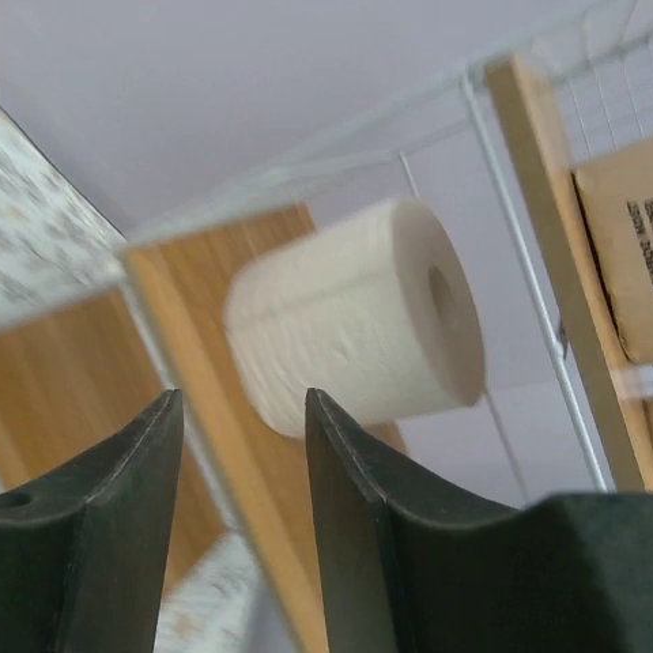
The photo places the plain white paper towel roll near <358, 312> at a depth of 9 inches.
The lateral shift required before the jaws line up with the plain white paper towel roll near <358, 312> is 2 inches right.
